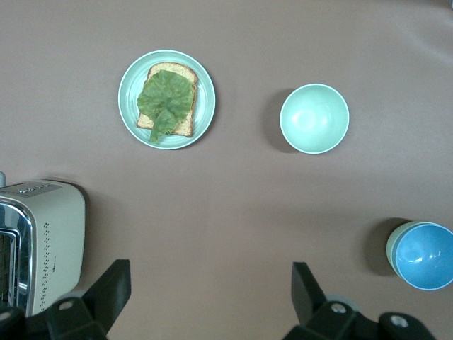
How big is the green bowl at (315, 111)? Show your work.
Real size ≈ 13.5 cm
Opposite edges: (314, 83), (314, 153)
Size in pixels = 153 - 83 = 70 px
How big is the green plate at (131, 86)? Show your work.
Real size ≈ 20.1 cm
Opposite edges: (167, 49), (167, 149)
Size in pixels = 149 - 49 = 100 px
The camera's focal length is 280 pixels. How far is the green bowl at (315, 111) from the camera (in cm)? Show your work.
Depth = focal length · real size / size in pixels = 280 · 13.5 / 70 = 54.0 cm
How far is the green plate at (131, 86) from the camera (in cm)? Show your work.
Depth = focal length · real size / size in pixels = 280 · 20.1 / 100 = 56.3 cm
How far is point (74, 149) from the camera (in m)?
0.597
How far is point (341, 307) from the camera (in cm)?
10.3
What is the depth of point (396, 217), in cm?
60.7
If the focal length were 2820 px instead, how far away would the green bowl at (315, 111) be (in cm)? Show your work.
Depth = focal length · real size / size in pixels = 2820 · 13.5 / 70 = 543.9 cm
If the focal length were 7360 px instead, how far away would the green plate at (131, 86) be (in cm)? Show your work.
Depth = focal length · real size / size in pixels = 7360 · 20.1 / 100 = 1479.4 cm
